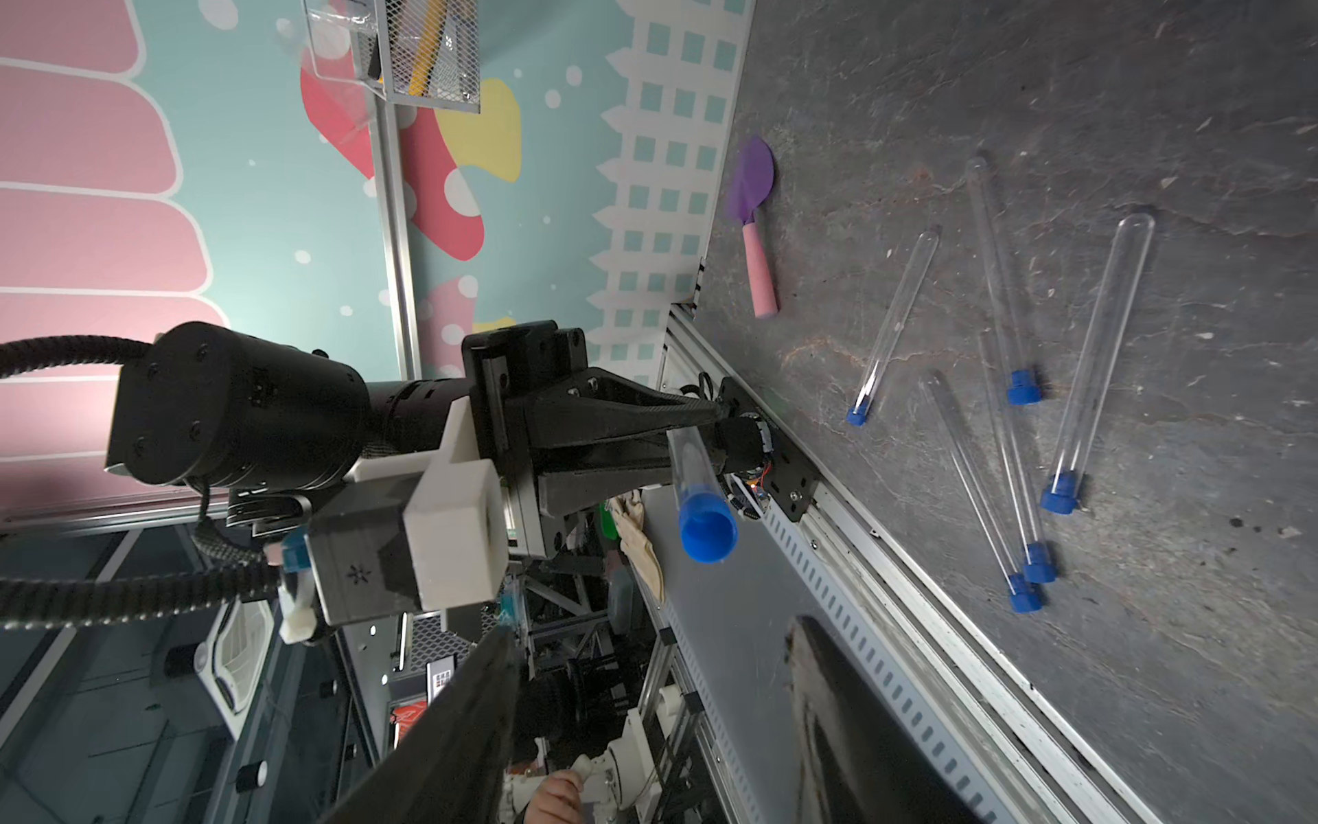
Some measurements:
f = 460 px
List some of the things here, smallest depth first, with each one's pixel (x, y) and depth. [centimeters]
1. white wire mesh basket: [423, 53], 41.3 cm
2. purple and pink spoon: [752, 180], 54.0 cm

